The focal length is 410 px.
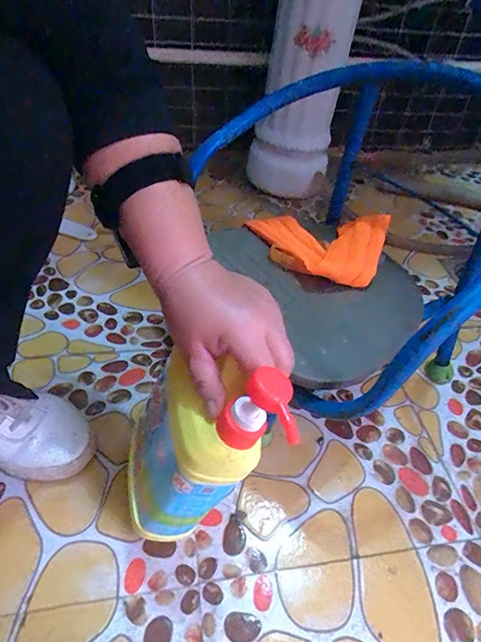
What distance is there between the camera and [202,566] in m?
0.391

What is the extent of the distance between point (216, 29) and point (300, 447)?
0.794 m

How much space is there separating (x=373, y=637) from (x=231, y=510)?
0.169 meters

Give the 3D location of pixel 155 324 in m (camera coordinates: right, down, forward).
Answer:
(-0.130, 0.006, 0.618)

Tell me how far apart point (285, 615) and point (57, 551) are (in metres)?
0.226

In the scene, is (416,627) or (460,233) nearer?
(416,627)

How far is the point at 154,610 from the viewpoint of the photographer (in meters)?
0.363

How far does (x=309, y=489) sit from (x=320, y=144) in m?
0.685

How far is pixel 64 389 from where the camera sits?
1.728 feet

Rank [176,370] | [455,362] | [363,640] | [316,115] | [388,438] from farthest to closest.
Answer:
1. [316,115]
2. [455,362]
3. [388,438]
4. [363,640]
5. [176,370]

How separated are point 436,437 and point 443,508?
0.091m

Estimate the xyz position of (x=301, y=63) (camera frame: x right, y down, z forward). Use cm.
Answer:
(11.0, -46.2, 73.7)

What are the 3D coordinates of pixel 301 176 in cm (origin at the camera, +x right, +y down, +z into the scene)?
(13.0, -30.6, 86.9)

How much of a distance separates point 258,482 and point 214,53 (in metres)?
0.822

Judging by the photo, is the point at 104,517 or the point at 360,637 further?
the point at 104,517

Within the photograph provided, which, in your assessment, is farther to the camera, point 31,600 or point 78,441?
point 78,441

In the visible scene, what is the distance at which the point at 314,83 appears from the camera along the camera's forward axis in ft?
1.770

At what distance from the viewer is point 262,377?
10.20 inches

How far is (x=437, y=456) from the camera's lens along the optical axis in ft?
1.611

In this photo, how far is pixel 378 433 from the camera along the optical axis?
1.677 ft

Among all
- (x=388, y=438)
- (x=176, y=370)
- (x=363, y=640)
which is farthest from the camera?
(x=388, y=438)

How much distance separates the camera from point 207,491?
311 mm

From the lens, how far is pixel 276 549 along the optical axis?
15.96 inches
